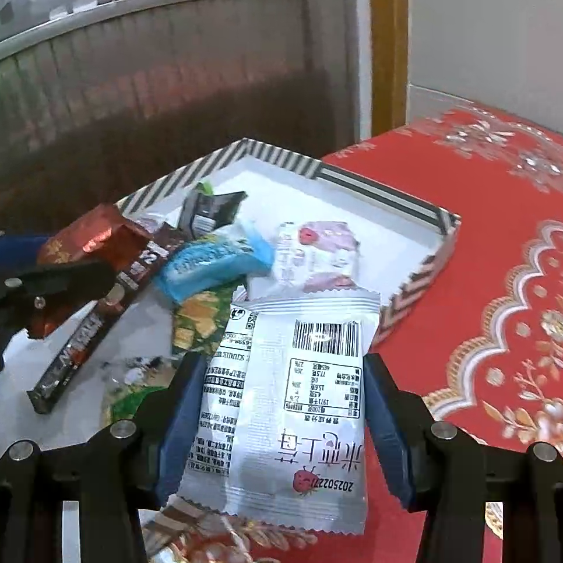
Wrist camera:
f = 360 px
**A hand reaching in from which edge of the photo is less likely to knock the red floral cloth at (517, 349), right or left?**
left

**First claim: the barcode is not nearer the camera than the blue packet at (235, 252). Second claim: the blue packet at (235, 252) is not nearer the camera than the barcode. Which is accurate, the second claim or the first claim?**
the second claim

